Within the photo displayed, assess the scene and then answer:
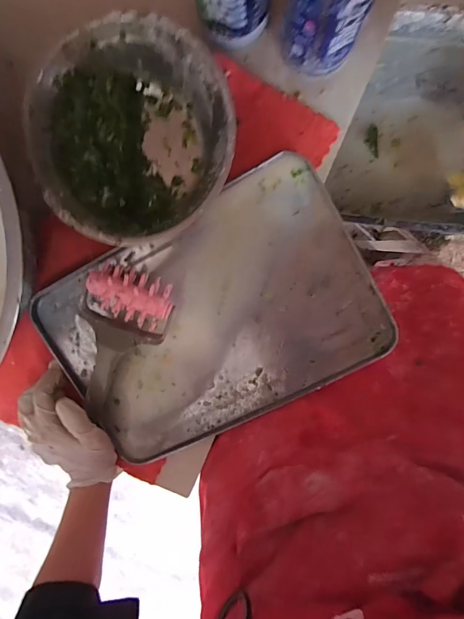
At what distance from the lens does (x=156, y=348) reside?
1.360ft

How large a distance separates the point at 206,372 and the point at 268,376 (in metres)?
0.07

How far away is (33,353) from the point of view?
1.435ft

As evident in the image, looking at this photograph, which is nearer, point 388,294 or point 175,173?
point 175,173

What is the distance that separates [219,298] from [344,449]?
0.21 meters

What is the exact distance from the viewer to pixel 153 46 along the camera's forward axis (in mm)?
323

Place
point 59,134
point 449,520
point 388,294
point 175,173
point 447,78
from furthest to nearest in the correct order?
point 447,78, point 388,294, point 175,173, point 59,134, point 449,520

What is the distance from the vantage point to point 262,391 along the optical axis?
15.95 inches

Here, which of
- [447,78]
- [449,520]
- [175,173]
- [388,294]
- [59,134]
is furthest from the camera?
[447,78]

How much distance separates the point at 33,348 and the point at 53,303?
77 millimetres

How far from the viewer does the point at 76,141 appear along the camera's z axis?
345mm

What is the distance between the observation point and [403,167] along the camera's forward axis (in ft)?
2.03

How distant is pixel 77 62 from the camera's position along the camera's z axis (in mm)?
327

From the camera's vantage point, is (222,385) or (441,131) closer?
(222,385)

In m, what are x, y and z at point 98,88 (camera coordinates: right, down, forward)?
(-0.127, -0.210, 0.343)

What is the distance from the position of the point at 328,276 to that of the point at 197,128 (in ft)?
0.67

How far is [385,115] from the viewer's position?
61.6 centimetres

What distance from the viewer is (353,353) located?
38.5 centimetres

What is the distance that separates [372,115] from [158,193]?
0.44 m

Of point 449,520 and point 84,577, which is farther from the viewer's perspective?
point 84,577

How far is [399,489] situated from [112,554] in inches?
56.77

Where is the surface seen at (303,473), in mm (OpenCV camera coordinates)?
(72, 166, 366)

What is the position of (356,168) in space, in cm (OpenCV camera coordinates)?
(21.5, -24.5, 62.7)
